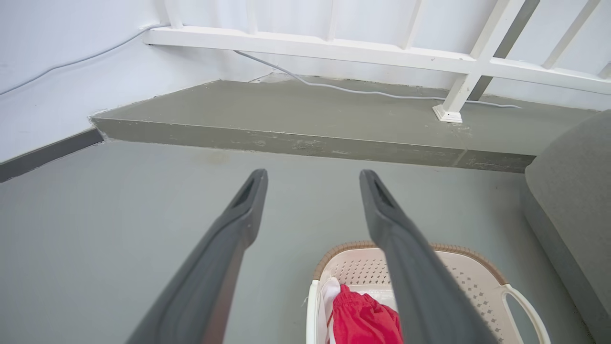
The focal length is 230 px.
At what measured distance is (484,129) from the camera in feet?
2.29

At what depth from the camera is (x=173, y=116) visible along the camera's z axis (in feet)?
2.08

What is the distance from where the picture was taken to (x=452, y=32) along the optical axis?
0.77 metres

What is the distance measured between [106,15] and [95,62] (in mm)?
115

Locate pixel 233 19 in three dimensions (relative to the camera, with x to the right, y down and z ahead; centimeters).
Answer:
(-20.3, -41.1, 65.3)

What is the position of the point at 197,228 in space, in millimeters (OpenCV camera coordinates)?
(-232, 139, 504)

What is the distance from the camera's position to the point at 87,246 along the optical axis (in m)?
0.46

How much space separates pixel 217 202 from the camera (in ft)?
1.81

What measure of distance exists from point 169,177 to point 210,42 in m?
0.36

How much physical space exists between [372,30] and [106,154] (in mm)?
818

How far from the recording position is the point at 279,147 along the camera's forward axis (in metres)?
0.65

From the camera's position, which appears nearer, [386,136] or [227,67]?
[386,136]

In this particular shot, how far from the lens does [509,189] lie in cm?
63.2

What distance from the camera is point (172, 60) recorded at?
25.73 inches

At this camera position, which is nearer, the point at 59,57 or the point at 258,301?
the point at 258,301

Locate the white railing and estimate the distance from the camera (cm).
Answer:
(334,48), 58.3 cm

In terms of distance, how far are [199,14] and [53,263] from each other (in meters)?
0.67

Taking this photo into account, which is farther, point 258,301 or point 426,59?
point 426,59
